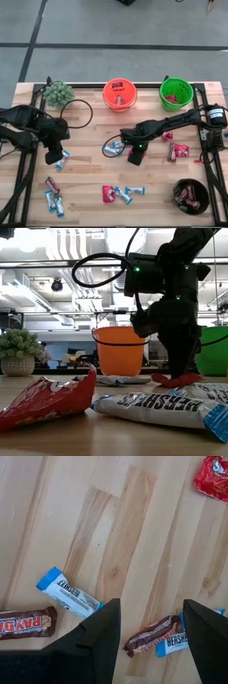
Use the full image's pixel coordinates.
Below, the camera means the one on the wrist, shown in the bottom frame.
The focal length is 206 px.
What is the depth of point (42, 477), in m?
0.239
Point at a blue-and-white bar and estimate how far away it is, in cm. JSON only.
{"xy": [66, 590], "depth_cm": 24.9}
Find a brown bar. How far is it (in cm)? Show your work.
Pixel: (7, 622)
Edge pixels: (8, 611), (8, 639)
Size in the image = 639 - 611 = 28 px
True size ≈ 3.1 cm
Distance from the camera = focal length × true size / size in the image = 206 × 3.1 / 28 = 22.8 cm
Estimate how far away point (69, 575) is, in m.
0.266
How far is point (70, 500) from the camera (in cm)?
25.4
